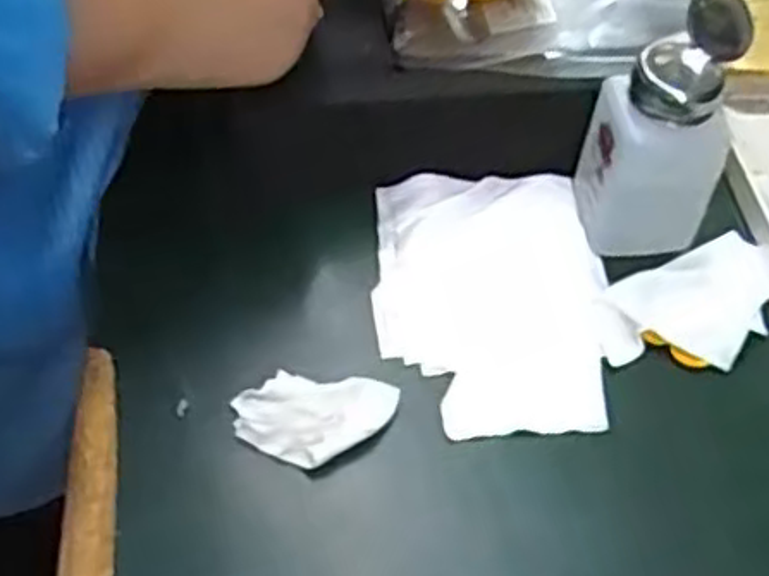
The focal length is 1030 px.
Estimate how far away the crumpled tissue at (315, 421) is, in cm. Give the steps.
Edges: (229, 404), (394, 417)
Real size ≈ 6.9 cm
Size in pixels = sqrt((394 - 229)^2 + (417 - 404)^2) = 166 px
Distance = focal length * real size / size in pixels = 1030 * 6.9 / 166 = 42.8 cm
